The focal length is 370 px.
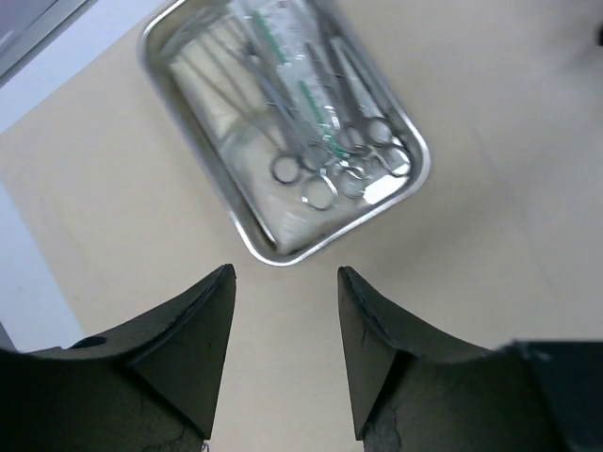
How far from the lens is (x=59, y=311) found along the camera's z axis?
1.261 feet

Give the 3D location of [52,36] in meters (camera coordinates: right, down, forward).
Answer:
(-0.257, -0.202, 0.381)

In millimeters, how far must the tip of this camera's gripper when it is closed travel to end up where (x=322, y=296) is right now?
188

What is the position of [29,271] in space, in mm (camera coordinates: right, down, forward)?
(-288, 44, 390)

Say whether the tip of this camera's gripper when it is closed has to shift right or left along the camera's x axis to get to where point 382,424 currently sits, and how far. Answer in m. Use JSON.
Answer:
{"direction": "right", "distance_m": 0.021}

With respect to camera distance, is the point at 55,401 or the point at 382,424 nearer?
the point at 55,401

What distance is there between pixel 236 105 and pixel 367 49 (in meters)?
0.127

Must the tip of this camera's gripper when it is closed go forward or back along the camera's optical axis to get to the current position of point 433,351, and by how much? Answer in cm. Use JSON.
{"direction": "back", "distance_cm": 8.3}

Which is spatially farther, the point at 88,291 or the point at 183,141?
the point at 88,291

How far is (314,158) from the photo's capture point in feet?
1.079

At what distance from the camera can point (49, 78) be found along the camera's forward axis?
37.9 cm

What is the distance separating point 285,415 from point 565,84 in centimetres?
36.6

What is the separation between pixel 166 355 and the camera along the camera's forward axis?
7.4cm

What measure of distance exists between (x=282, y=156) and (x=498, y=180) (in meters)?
0.184

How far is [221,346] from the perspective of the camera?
12.4 centimetres

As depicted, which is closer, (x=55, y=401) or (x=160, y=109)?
(x=55, y=401)

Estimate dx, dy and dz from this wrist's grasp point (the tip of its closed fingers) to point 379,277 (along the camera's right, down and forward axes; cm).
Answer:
(7.4, 2.4, 17.2)

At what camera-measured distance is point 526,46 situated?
0.960ft

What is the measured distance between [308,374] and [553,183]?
0.261 meters

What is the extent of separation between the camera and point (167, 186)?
35.7 centimetres

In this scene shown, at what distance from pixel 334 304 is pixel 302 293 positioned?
30 mm

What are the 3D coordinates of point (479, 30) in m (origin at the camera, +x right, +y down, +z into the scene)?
(0.146, -0.163, 0.299)

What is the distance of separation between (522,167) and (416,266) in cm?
11.7

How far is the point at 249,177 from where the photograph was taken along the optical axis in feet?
1.118

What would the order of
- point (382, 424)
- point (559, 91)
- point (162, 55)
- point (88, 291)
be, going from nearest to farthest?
point (382, 424) < point (559, 91) < point (162, 55) < point (88, 291)

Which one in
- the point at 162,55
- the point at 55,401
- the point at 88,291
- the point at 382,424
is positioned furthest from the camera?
the point at 88,291

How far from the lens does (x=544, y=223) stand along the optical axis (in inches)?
11.62
